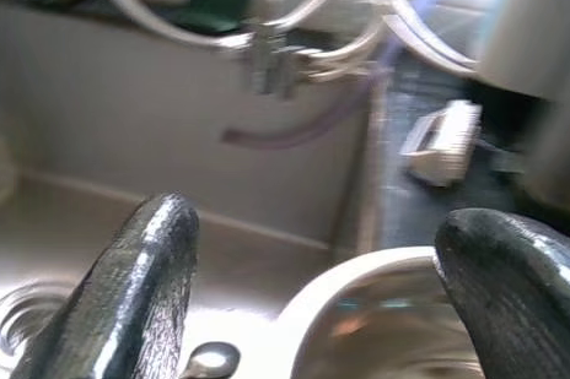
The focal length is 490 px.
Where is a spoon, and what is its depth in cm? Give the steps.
Position in the image: (213, 362)
Edge pixels: (187, 364), (240, 358)
Span in the image = sqrt((240 - 187)**2 + (364 - 358)**2) = 53 px
Actual span ~ 5.1 cm
Distance from the camera = focal length * actual span / span in the image = 490 * 5.1 / 53 = 47.2 cm
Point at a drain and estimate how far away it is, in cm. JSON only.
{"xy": [23, 310], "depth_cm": 50.6}
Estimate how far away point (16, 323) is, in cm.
49.6
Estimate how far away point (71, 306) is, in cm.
6.3
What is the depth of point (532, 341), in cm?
7.0
